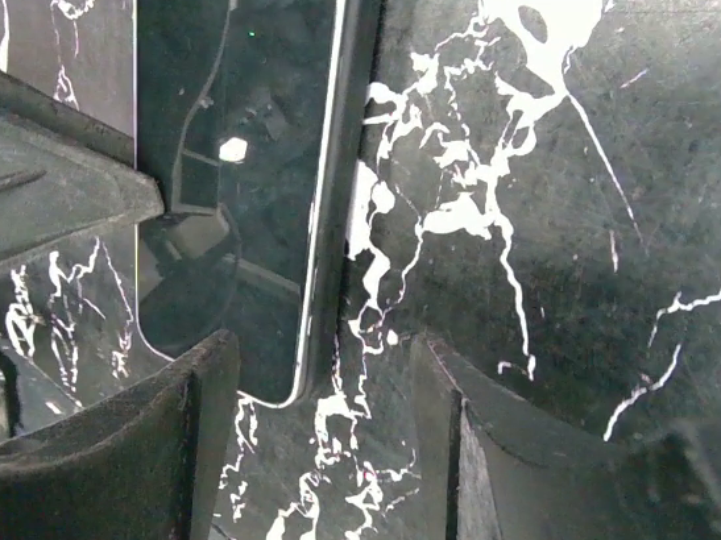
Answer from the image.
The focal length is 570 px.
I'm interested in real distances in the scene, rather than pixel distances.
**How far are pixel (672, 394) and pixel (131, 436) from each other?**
It comes to 12.0 centimetres.

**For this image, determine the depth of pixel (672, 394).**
Maybe 13.6 centimetres.

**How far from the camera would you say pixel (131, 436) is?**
Depth: 7.9 centimetres.

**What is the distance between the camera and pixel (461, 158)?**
Close to 14.8 centimetres.

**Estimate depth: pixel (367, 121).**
Depth: 16.0 centimetres.

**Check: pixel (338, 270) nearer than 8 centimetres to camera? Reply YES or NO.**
NO

